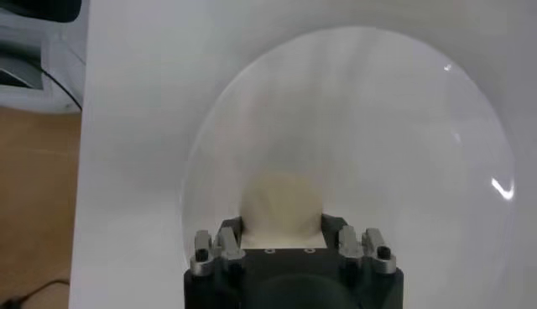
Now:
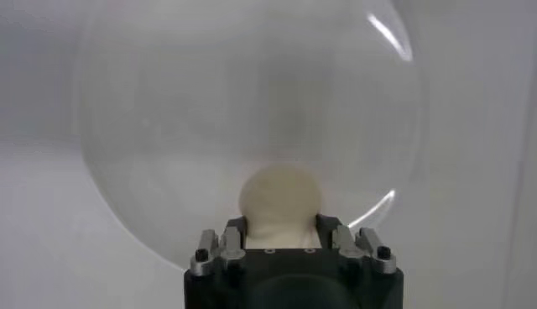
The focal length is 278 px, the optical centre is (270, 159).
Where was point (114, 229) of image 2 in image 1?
out of view
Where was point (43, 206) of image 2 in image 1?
[139, 293]
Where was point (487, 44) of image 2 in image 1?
out of view
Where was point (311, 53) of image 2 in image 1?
[400, 147]
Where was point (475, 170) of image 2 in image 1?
out of view
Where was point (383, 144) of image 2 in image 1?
[470, 241]
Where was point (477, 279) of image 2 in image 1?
out of view
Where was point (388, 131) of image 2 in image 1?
[477, 227]
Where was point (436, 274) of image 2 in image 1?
out of view
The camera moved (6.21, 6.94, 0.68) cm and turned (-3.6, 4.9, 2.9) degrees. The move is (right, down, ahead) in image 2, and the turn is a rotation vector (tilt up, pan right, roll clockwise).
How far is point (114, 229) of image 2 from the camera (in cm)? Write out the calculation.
Same point in image 1: out of view, so can't triangulate
Depth ≈ 24.8 cm
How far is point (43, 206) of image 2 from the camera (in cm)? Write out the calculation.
Same point in image 1: (139, 293)
Lens distortion: small
Without the rotation = (139, 293) rotated by (3.6, -4.9, -2.9) degrees = (120, 284)
Shift in y = 284 - 206 = 78 px
Pixels from centre = 284 - 159 = 125 px
Depth = (focal length × move down - pixels from centre × move ahead) / shift = (278 × 6.94 - 125 × 0.68) / 78 = (1929.32 - 85) / 78 = 1844.32 / 78 = 23.6 cm
